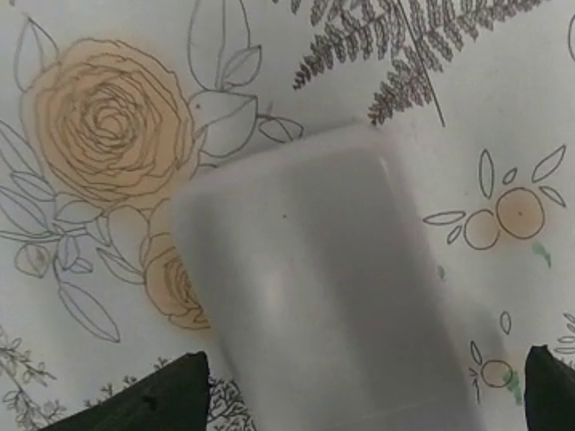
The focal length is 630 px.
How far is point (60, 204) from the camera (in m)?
0.15
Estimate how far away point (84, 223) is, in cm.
15.5
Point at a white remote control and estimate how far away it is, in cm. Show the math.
Location: (349, 407)
Edge pixels: (258, 428), (458, 348)
Size in the image = √((458 - 258)² + (428 - 348)²) = 215 px
True size ≈ 5.2 cm
Depth = focal length × true size / size in the image = 630 × 5.2 / 215 = 15.2 cm
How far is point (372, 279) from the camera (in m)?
0.14
